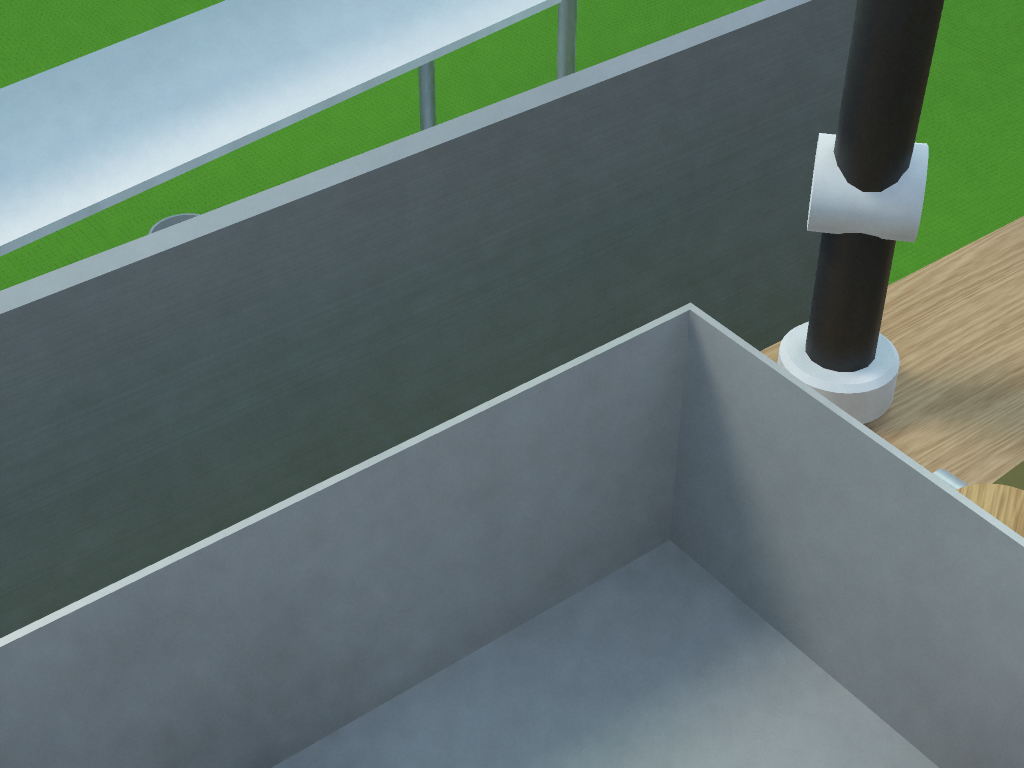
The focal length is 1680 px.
Estimate the distance that separates the spot at pixel (326, 510) and the spot at pixel (8, 256). Use centimeters. Return JSON.
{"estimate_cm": 180.2}
Which is closer to where the photo was taken from, the spot at pixel (863, 360) or the spot at pixel (906, 557)? Return JSON.
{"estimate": "spot at pixel (906, 557)"}
How far does the camera sit from the spot at pixel (8, 256) in centimeters? Return JSON.
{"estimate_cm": 243.4}
Are the camera and the spot at pixel (762, 746) separated by more than 150 centimetres? Return JSON.
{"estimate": false}
